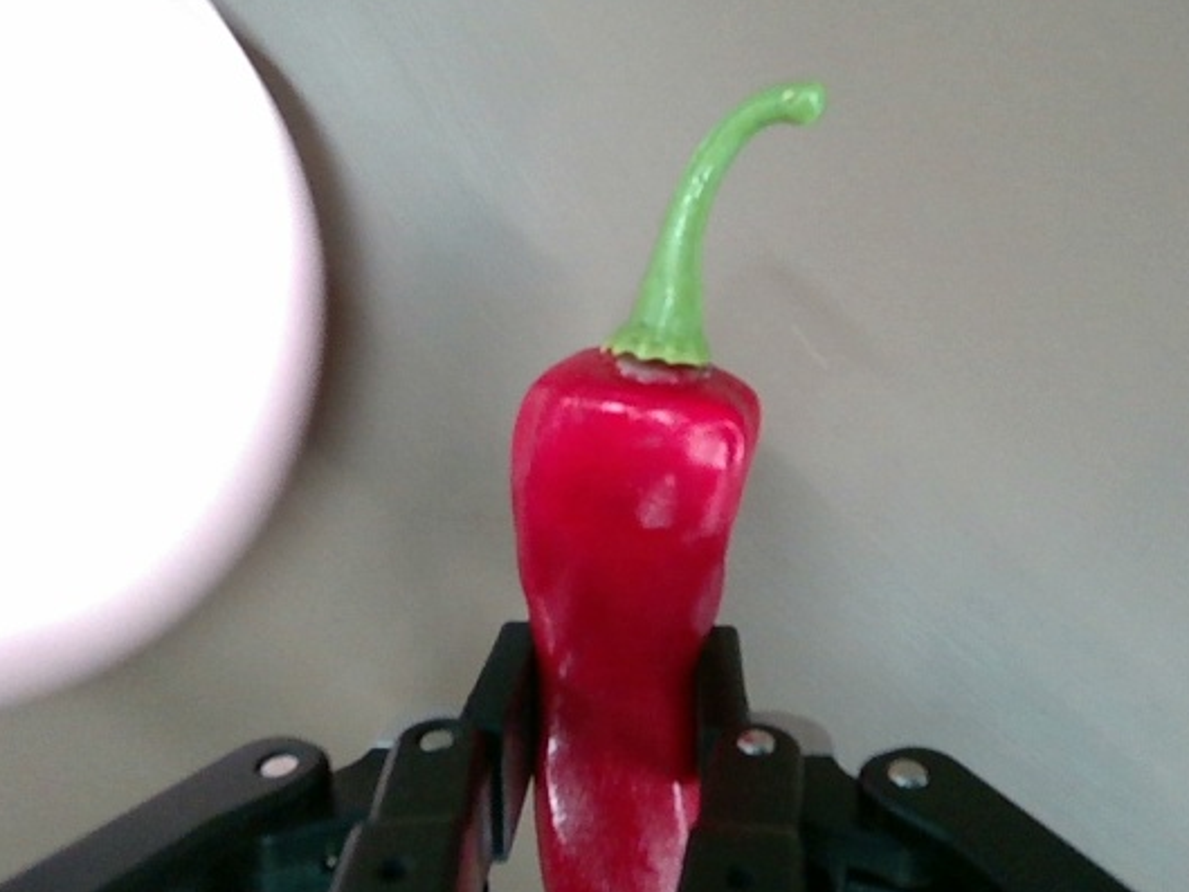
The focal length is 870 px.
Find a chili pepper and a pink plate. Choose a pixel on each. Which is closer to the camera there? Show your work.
Chili pepper: pixel (621, 619), depth ~ 13.4 cm
Pink plate: pixel (106, 416), depth ~ 21.4 cm
Compare the depths: 13.4 < 21.4
Answer: chili pepper
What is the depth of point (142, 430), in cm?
21.5
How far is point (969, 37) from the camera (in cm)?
24.0
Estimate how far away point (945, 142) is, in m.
0.240
